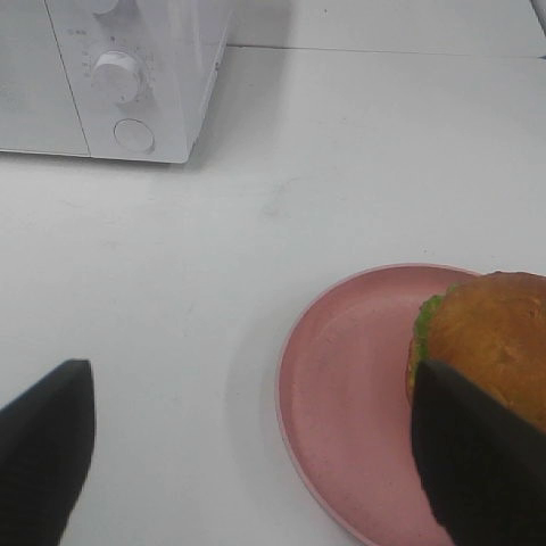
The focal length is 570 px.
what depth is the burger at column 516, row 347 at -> roughly 0.290 m
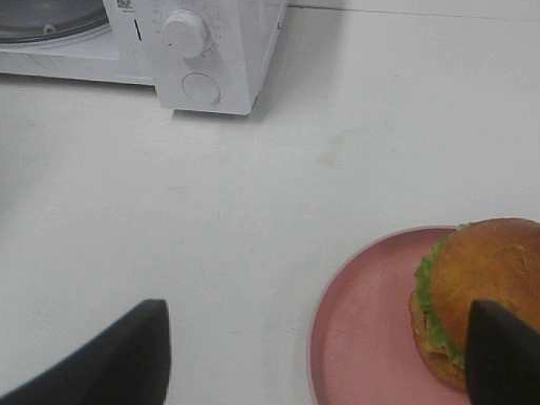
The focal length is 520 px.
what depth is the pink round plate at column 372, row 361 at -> roughly 0.355 m
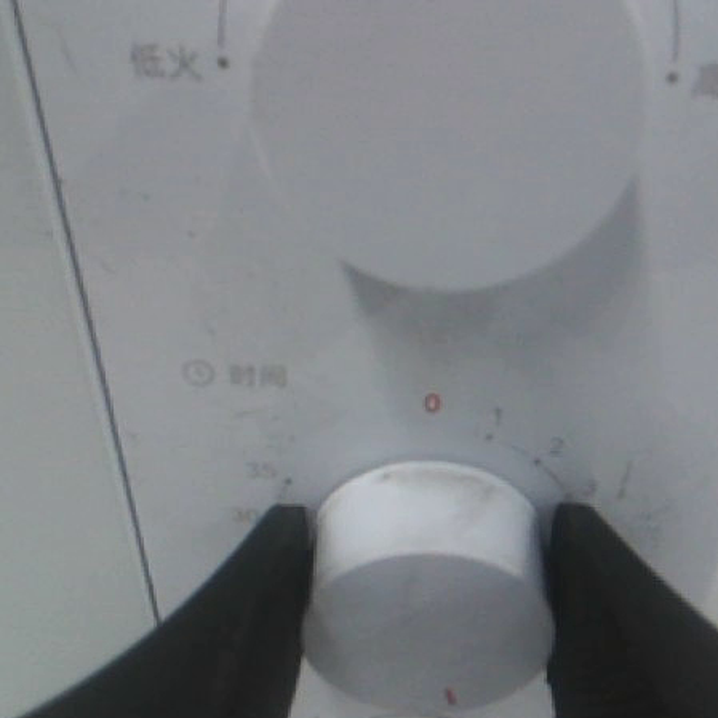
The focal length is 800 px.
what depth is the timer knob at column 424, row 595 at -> roughly 0.109 m
